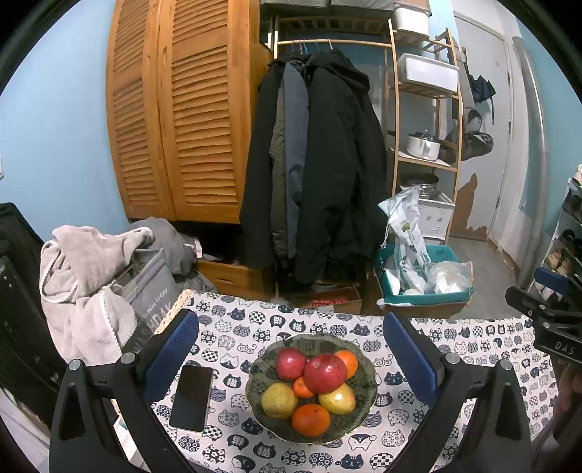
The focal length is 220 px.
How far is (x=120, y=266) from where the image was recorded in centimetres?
52.5

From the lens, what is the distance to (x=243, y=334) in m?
0.496

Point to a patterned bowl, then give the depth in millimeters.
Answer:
(367, 389), 339 millimeters

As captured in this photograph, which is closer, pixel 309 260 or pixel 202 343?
pixel 202 343

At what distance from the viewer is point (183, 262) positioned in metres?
0.810

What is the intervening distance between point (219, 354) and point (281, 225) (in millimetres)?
415

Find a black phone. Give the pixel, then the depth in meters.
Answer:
[191,396], 0.342 meters

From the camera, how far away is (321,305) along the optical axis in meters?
0.877

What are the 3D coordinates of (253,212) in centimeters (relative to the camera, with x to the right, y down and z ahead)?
(-11.5, -10.5, 70.0)

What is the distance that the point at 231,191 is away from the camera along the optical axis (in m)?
0.764

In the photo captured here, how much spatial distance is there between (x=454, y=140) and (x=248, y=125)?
2.809 feet

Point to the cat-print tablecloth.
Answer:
(470,350)

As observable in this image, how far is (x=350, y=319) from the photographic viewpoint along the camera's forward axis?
50.5 cm

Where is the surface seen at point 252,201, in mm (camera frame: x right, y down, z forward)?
(-114, -138, 688)

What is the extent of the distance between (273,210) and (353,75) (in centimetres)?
52.3

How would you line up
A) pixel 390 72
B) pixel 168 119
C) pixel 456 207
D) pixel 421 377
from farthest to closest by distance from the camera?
pixel 456 207 > pixel 390 72 > pixel 168 119 > pixel 421 377

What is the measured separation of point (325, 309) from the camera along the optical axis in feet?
2.722

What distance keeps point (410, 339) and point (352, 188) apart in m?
0.595

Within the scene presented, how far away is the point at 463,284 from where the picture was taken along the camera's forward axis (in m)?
0.586

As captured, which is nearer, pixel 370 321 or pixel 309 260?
pixel 370 321
